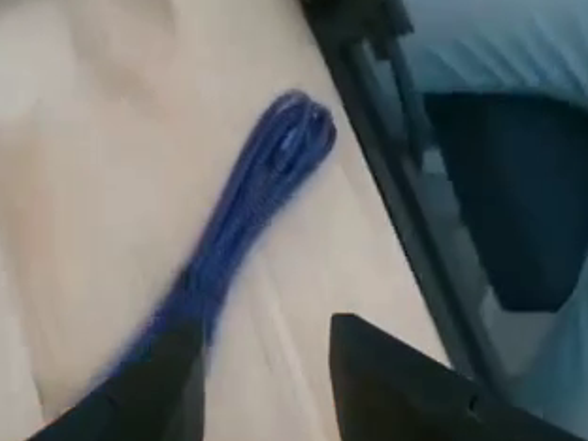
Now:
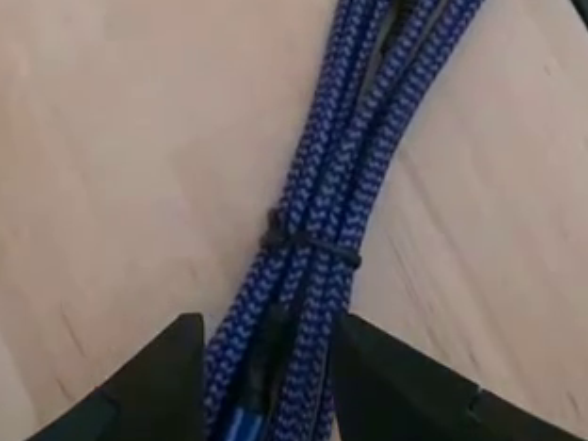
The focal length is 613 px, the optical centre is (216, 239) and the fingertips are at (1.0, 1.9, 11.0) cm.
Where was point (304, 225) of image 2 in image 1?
[200, 272]
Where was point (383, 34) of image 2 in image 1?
[257, 182]
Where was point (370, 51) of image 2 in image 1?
[248, 189]
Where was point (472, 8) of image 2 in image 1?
[308, 172]
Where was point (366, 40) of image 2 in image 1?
[247, 183]
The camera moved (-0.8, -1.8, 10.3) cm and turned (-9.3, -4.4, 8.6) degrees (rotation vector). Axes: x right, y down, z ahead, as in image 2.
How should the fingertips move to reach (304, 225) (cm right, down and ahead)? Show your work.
Same point in image 1: (200, 272)
Lens distortion: small
Without the rotation = (200, 272) rotated by (9.3, 4.4, -8.6) degrees = (245, 171)
Parallax in x = 245 − 304 = -59 px
Pixels from centre = 245 − 216 = 29 px
Depth = (focal length × move right − pixels from centre × move ahead) / parallax = (613 × (-0.8) − 29 × 10.3) / (-59) = (-490.4 − 298.7) / (-59) = -789.1 / (-59) = 13.4 cm
Right of the camera = (x − centre x) × depth / focal length = (304 − 216) × 13.4 / 613 = 1.9 cm
Down from the camera = (y − centre y) × depth / focal length = (225 − 239) × 13.4 / 613 = -0.3 cm
From the fingertips = (right, down, depth) − fingertips = (1.9, -0.3, 13.4) − (1.0, 1.9, 11.0) = (0.9, -2.2, 2.4) cm
If I closed now, would that point be between the fingertips? no
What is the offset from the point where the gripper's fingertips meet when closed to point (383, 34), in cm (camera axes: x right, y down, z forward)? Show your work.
Same point in image 1: (257, 182)
Lens distortion: small
Without the rotation = (257, 182) rotated by (9.3, 4.4, -8.6) degrees = (289, 69)
Parallax in x = 289 − 383 = -94 px
Pixels from centre = 289 − 216 = 73 px
Depth = (focal length × move right − pixels from centre × move ahead) / parallax = (613 × (-0.8) − 73 × 10.3) / (-94) = (-490.4 − 751.9) / (-94) = -1242.3 / (-94) = 13.2 cm
Right of the camera = (x − centre x) × depth / focal length = (383 − 216) × 13.2 / 613 = 3.6 cm
Down from the camera = (y − centre y) × depth / focal length = (34 − 239) × 13.2 / 613 = -4.4 cm
From the fingertips = (right, down, depth) − fingertips = (3.6, -4.4, 13.2) − (1.0, 1.9, 11.0) = (2.6, -6.3, 2.2) cm
If I closed now, would that point be between the fingertips? no
